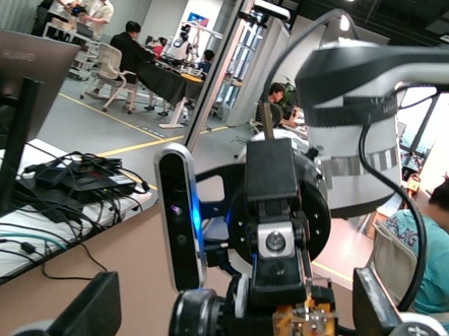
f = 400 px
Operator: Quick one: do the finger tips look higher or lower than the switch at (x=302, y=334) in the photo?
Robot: higher
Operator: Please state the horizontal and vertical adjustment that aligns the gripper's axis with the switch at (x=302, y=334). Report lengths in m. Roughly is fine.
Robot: right: 0.03; down: 0.03
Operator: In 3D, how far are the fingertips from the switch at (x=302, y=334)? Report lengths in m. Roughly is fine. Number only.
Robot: 0.04
